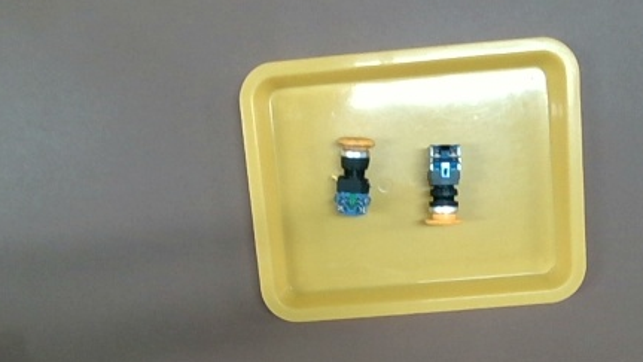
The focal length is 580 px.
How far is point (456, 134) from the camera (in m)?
0.59
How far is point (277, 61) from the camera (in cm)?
56.5
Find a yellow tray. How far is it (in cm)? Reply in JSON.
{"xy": [502, 99], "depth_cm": 58.7}
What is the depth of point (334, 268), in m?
0.62
